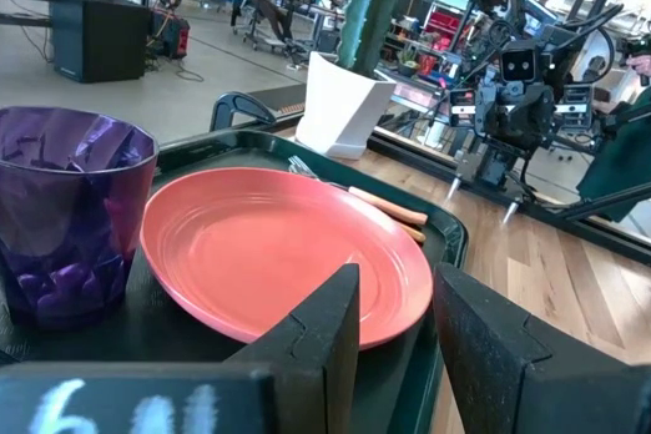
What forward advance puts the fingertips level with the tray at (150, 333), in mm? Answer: That'd be 124 mm.
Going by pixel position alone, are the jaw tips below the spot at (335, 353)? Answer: No.
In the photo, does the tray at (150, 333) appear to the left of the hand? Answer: yes
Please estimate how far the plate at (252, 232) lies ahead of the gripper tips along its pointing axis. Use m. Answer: Roughly 0.262 m ahead of the tips.
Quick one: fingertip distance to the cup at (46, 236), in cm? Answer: I estimate 19.9 cm.
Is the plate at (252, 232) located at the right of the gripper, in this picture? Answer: no
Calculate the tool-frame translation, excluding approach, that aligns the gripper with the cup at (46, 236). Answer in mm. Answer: The alignment correction needed for the cup at (46, 236) in gripper coordinates is 175 mm to the left and 26 mm down.
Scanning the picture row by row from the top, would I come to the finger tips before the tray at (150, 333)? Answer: Yes.
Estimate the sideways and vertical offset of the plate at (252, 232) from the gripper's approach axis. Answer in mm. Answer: Go 119 mm to the left and 95 mm down.
